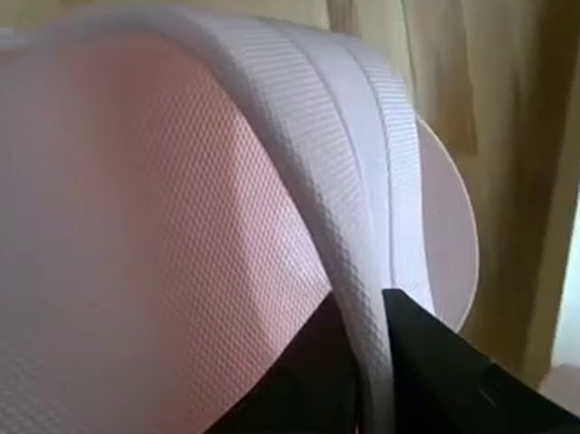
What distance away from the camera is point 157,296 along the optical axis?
0.424 feet

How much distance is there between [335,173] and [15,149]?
2.84 inches

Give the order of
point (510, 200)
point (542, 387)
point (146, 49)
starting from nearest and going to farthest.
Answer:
point (146, 49)
point (542, 387)
point (510, 200)

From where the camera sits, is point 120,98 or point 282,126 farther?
point 120,98

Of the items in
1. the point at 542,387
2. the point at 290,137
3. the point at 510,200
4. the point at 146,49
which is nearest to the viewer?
the point at 290,137

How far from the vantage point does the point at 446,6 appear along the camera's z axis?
0.867 feet

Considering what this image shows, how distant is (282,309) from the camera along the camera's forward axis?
13.4 cm

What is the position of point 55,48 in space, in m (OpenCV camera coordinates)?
(-0.048, -0.035, 0.122)

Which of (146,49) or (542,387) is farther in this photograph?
(542,387)

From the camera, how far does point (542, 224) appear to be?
1.046ft

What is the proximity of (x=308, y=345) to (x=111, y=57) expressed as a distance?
0.250 ft

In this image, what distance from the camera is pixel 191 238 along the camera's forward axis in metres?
0.130

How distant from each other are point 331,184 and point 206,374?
0.212 feet

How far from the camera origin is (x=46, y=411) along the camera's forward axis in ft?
0.395

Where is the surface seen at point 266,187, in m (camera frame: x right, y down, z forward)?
(-0.005, -0.006, 0.131)

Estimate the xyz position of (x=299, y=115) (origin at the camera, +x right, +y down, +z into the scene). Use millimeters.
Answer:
(2, -15, 89)

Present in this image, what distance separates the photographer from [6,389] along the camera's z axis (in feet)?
0.387

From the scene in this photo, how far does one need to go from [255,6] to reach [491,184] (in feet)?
0.503

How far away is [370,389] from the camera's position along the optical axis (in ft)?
0.259

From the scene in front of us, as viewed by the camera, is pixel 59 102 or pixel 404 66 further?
pixel 404 66

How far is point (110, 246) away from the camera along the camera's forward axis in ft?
0.419

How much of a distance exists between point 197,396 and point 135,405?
0.013 metres
